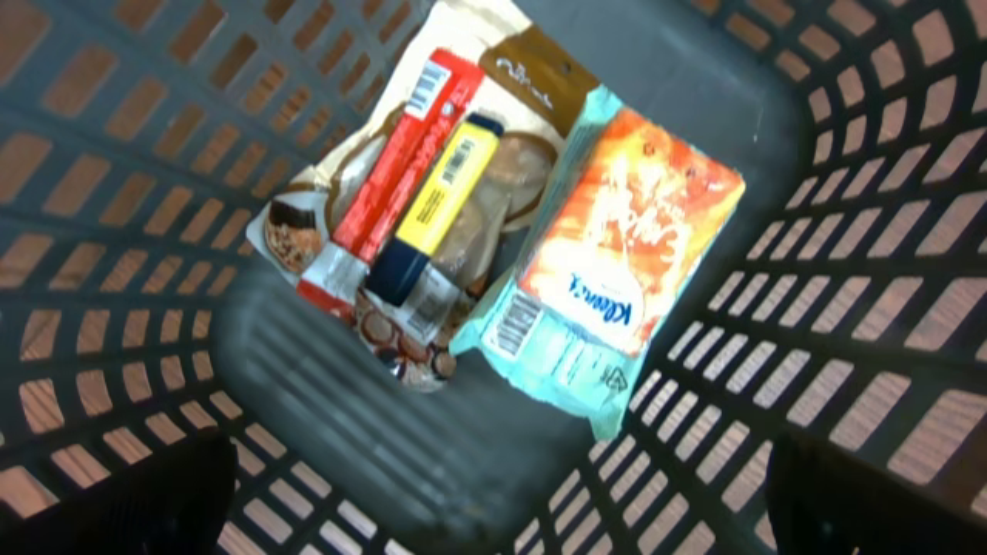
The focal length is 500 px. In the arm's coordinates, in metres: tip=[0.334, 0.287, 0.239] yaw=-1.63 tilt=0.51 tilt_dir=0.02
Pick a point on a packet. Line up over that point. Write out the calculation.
Packet: at (642, 199)
Spot straight below the gripper: (504, 373)
Error right in the image ~ 0.049 m
Error up in the image ~ 0.067 m
Image right, in the arm's axes = (cos(yaw), sin(yaw)) = (cos(-1.63), sin(-1.63)) = (-0.059, -0.998)
Image up, in the arm's axes = (-sin(yaw), cos(yaw)) = (0.998, -0.059)
Move = error right * image right + error up * image up = 0.049 * (-0.059, -0.998) + 0.067 * (0.998, -0.059) = (0.064, -0.053) m
Goal = tip + move = (0.334, 0.287) + (0.064, -0.053) = (0.398, 0.234) m
Length of the move = sqrt(0.064**2 + (-0.053)**2) = 0.083 m
Lined up already (within 0.02 m)? 0.083 >= 0.02, so no
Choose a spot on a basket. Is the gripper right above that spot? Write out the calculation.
Basket: at (176, 100)
Spot straight below the gripper: (504, 373)
Error right in the image ~ -0.130 m
Error up in the image ~ 0.109 m
Image right, in the arm's axes = (cos(yaw), sin(yaw)) = (cos(-1.63), sin(-1.63)) = (-0.059, -0.998)
Image up, in the arm's axes = (-sin(yaw), cos(yaw)) = (0.998, -0.059)
Move = error right * image right + error up * image up = -0.130 * (-0.059, -0.998) + 0.109 * (0.998, -0.059) = (0.116, 0.123) m
Goal = tip + move = (0.334, 0.287) + (0.116, 0.123) = (0.450, 0.410) m
Length of the move = sqrt(0.116**2 + 0.123**2) = 0.169 m
Lined up (within 0.02 m)? 0.169 >= 0.02, so no
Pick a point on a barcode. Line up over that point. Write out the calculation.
Barcode: at (434, 77)
Spot straight below the gripper: (504, 373)
Error right in the image ~ -0.041 m
Error up in the image ~ 0.155 m
Image right, in the arm's axes = (cos(yaw), sin(yaw)) = (cos(-1.63), sin(-1.63)) = (-0.059, -0.998)
Image up, in the arm's axes = (-sin(yaw), cos(yaw)) = (0.998, -0.059)
Move = error right * image right + error up * image up = -0.041 * (-0.059, -0.998) + 0.155 * (0.998, -0.059) = (0.157, 0.032) m
Goal = tip + move = (0.334, 0.287) + (0.157, 0.032) = (0.491, 0.319) m
Length of the move = sqrt(0.157**2 + 0.032**2) = 0.160 m
Lined up already (within 0.02 m)? 0.160 >= 0.02, so no
